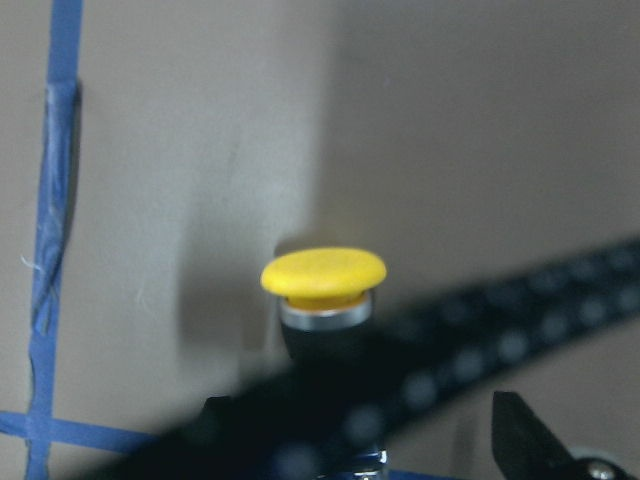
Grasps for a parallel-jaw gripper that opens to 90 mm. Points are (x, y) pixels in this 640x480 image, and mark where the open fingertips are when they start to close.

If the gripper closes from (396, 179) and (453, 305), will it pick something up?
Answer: No

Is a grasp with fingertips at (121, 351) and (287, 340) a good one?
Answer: No

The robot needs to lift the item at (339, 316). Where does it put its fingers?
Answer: [[238, 294], [409, 288]]

